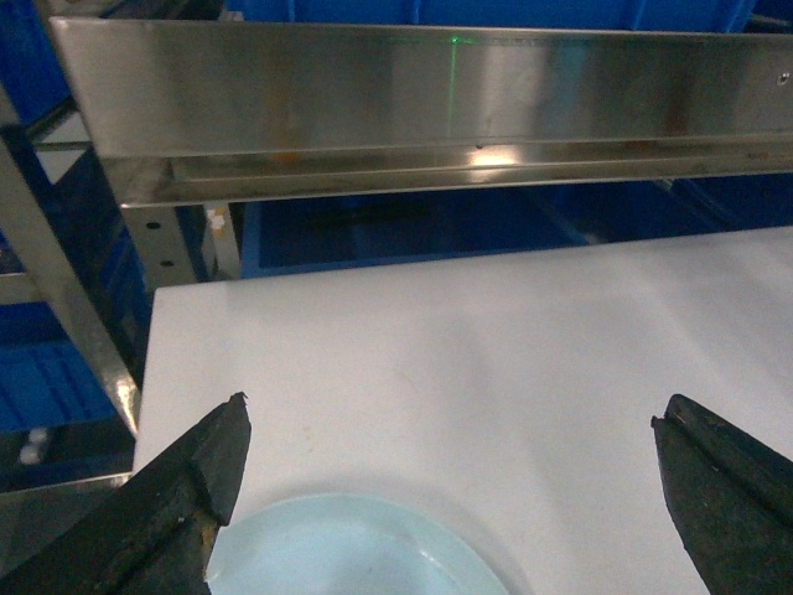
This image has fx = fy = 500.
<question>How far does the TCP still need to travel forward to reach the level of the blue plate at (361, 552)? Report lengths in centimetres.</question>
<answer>7.7</answer>
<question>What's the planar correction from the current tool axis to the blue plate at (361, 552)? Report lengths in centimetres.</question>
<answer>3.1 left, 16.1 down</answer>
